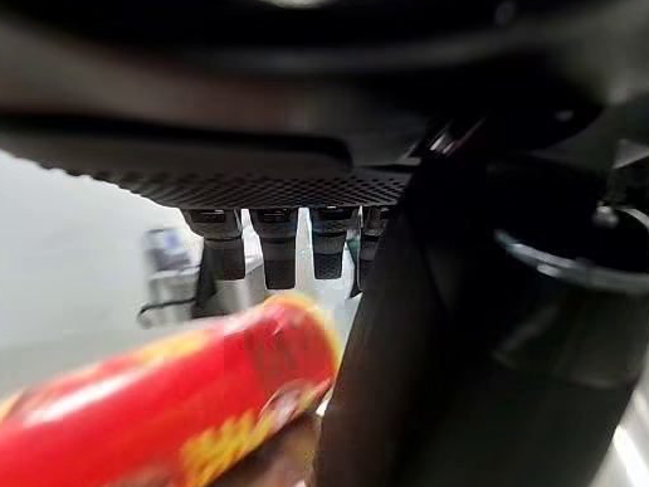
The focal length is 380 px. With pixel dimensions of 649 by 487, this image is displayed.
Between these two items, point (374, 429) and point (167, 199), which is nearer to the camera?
point (374, 429)

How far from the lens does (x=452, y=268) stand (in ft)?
0.157

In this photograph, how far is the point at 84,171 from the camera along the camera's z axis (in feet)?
0.216

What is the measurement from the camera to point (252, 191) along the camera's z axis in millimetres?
80

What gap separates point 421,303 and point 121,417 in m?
0.134

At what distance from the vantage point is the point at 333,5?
1.63 inches

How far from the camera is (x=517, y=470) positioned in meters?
0.049

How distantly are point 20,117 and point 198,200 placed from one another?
1.46 inches

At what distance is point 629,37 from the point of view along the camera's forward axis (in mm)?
46

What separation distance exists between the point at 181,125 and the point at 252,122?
0.011 metres

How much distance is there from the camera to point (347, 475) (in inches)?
2.51

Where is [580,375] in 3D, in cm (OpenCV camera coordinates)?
(3.0, 1.6, 4.6)

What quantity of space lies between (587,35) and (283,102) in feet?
0.121

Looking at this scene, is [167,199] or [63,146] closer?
[63,146]

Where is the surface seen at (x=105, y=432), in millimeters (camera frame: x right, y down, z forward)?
(-77, 66, 132)

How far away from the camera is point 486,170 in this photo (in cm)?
5.1

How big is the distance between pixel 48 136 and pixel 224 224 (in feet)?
0.224

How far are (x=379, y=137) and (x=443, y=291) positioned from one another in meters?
0.024

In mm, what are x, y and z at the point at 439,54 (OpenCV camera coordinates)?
(14, -22, 45)

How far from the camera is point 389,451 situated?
2.20 inches
